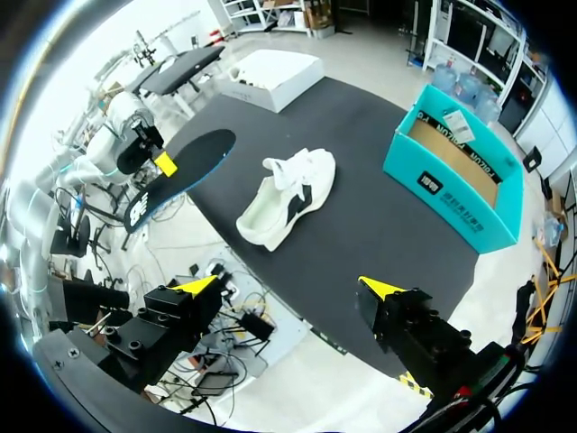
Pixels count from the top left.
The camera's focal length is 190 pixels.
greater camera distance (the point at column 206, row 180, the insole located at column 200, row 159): point at column 206, row 180
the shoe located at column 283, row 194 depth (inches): 15.0
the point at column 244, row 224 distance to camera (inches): 15.4
